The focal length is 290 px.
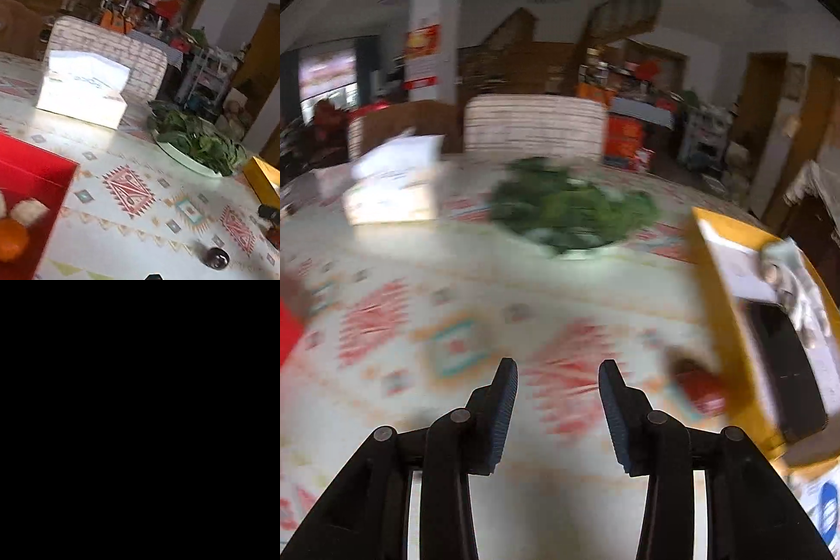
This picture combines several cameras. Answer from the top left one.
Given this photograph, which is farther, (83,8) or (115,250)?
(83,8)

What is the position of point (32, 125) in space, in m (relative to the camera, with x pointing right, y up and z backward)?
(-0.148, 0.023, -0.381)

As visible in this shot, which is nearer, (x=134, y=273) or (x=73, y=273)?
(x=73, y=273)

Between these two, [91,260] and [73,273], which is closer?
[73,273]

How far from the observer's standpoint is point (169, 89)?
163.45 inches

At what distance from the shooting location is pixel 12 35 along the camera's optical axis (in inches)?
32.16

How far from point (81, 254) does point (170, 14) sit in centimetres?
319.9

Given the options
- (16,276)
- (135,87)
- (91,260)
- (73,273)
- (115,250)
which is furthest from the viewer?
(135,87)

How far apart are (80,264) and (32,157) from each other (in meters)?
0.121

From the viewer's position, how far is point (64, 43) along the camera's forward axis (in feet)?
2.887

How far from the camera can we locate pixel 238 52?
3.882m

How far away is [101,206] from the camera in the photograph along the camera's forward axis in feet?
0.977

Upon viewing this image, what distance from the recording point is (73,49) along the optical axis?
2.933 feet

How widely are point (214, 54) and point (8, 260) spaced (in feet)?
13.433

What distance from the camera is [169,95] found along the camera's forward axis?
417.4 centimetres

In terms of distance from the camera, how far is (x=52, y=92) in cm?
41.9

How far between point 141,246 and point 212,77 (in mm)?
4006

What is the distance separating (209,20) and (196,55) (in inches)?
44.19

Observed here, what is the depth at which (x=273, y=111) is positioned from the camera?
2.934m

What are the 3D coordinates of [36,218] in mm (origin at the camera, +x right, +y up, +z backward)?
(-80, -60, -206)

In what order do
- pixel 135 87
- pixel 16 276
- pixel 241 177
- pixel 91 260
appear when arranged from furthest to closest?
1. pixel 135 87
2. pixel 241 177
3. pixel 91 260
4. pixel 16 276

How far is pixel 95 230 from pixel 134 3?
3.074 metres

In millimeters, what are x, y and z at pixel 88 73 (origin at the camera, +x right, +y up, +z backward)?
(-78, 109, -458)
